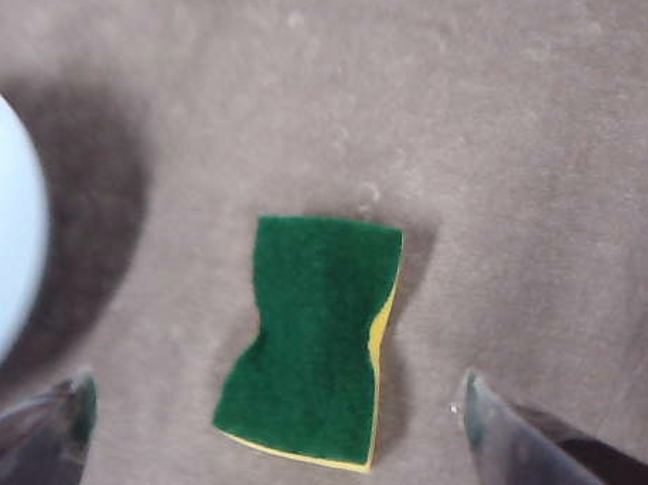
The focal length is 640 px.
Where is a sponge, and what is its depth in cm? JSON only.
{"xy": [303, 388], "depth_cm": 25.7}
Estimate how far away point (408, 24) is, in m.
0.343
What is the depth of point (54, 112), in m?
0.392
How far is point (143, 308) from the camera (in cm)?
32.9
